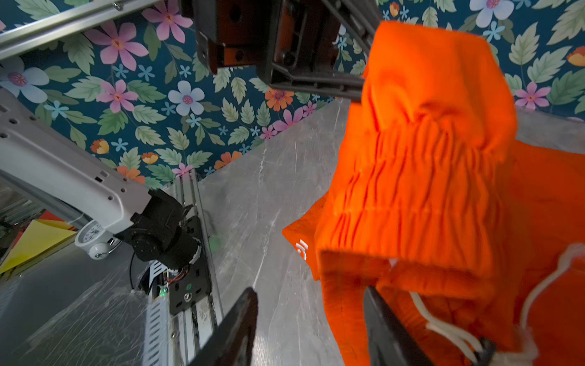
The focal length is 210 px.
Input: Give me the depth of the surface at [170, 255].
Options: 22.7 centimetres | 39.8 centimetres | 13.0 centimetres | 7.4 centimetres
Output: 39.8 centimetres
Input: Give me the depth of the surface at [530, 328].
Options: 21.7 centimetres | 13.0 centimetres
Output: 21.7 centimetres
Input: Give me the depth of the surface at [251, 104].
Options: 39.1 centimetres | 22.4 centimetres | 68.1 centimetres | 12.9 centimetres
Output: 68.1 centimetres
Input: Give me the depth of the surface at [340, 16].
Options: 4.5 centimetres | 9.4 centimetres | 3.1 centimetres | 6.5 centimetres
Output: 9.4 centimetres
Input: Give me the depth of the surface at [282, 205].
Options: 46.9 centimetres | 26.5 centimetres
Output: 46.9 centimetres
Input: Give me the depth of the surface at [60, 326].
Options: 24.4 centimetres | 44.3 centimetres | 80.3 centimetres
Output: 44.3 centimetres
